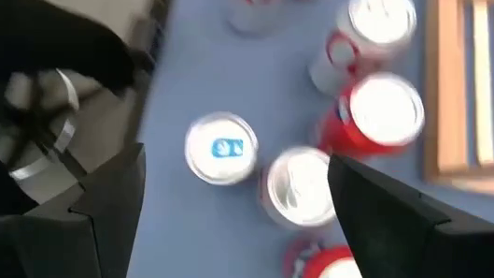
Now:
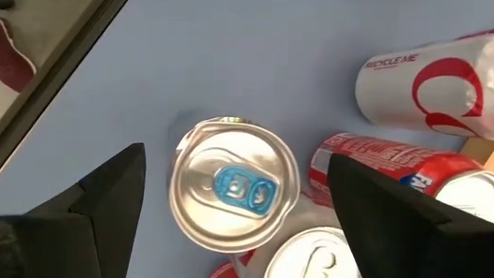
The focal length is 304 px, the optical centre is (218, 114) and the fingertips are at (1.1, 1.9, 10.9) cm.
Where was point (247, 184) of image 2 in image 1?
[228, 145]
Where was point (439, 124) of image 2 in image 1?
[355, 72]
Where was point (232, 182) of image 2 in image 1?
[223, 146]
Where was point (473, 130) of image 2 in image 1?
[368, 63]
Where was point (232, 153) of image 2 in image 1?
[217, 134]
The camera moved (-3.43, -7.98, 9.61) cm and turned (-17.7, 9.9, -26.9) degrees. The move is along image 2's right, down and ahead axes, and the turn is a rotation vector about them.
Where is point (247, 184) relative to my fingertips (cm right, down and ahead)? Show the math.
Match in image 1: (228, 145)
Lens distortion: small
Corrected for the turn = (228, 145) rotated by (17.7, -9.9, 26.9) degrees = (183, 42)
Shift in y = 42 − 184 = -142 px
Pixels from centre = 42 − 114 = -72 px
Depth = (focal length × move down − pixels from centre × move ahead) ÷ shift = (304 × (-7.98) − (-72) × 9.61) ÷ (-142) = (-2425.92 − (-691.92)) ÷ (-142) = -1734 ÷ (-142) = 12.2 cm
Right of the camera = (x − centre x) × depth ÷ focal length = (247 − 218) × 12.2 ÷ 304 = 1.2 cm
Down from the camera = (y − centre y) × depth ÷ focal length = (184 − 114) × 12.2 ÷ 304 = 2.8 cm
From the fingertips = (right, down, depth) − fingertips = (1.2, 2.8, 12.2) − (1.1, 1.9, 10.9) = (0.1, 0.9, 1.3) cm
Is that point where the fingertips would close? maybe
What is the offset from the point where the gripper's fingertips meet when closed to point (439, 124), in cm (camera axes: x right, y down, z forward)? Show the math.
Match in image 1: (355, 72)
Lens distortion: small
Corrected for the turn = (355, 72) rotated by (17.7, -9.9, 26.9) degrees = (329, 36)
Shift in x = 329 − 439 = -110 px
Pixels from centre = 329 − 218 = 111 px
Depth = (focal length × move right − pixels from centre × move ahead) ÷ shift = (304 × (-3.43) − 111 × 9.61) ÷ (-110) = (-1042.72 − 1066.71) ÷ (-110) = -2109.43 ÷ (-110) = 19.2 cm
Right of the camera = (x − centre x) × depth ÷ focal length = (439 − 218) × 19.2 ÷ 304 = 14.0 cm
Down from the camera = (y − centre y) × depth ÷ focal length = (124 − 114) × 19.2 ÷ 304 = 0.6 cm
From the fingertips = (right, down, depth) − fingertips = (14.0, 0.6, 19.2) − (1.1, 1.9, 10.9) = (12.9, -1.3, 8.3) cm
Is that point where the fingertips would close? no
